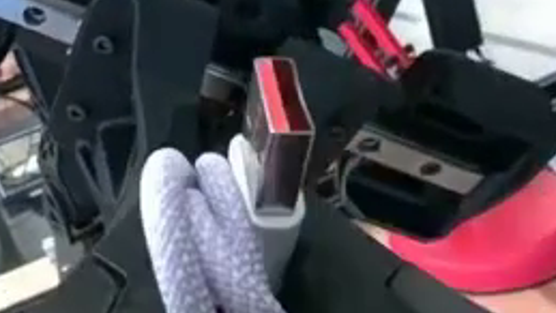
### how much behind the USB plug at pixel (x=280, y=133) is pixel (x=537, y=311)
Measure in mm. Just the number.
437

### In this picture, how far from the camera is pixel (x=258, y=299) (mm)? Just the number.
75

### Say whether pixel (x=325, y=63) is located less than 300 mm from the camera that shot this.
Yes.

